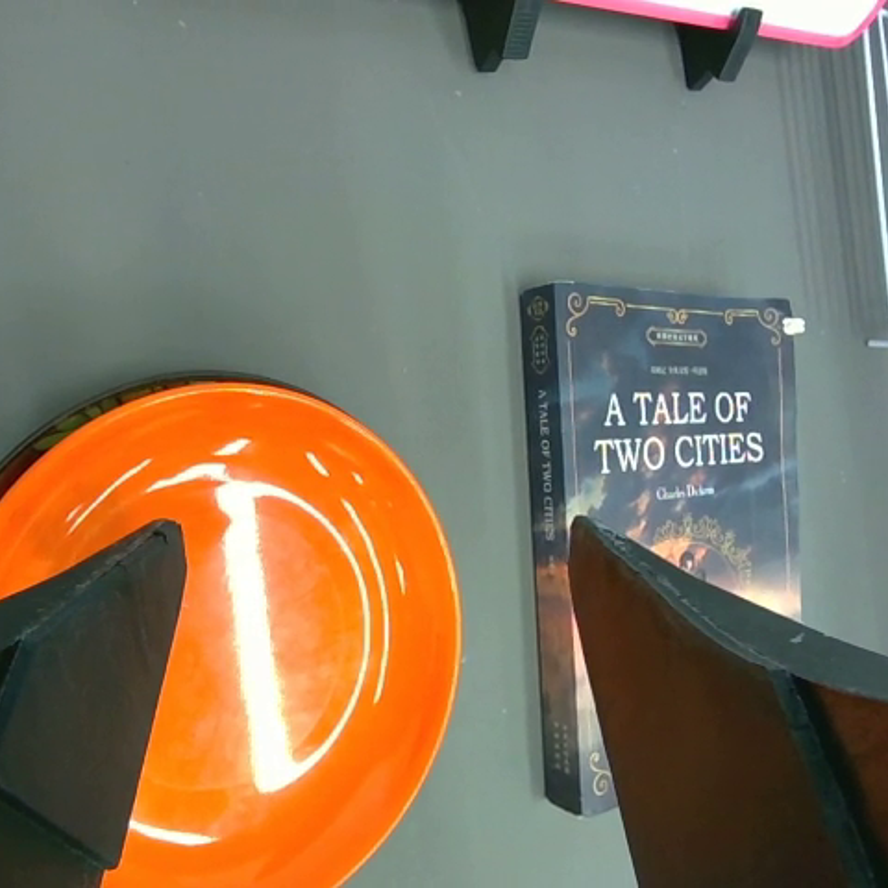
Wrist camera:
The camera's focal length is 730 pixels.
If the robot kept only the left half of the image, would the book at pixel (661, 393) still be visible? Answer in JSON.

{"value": "no"}

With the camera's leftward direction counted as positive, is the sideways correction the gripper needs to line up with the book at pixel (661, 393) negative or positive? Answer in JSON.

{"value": "negative"}

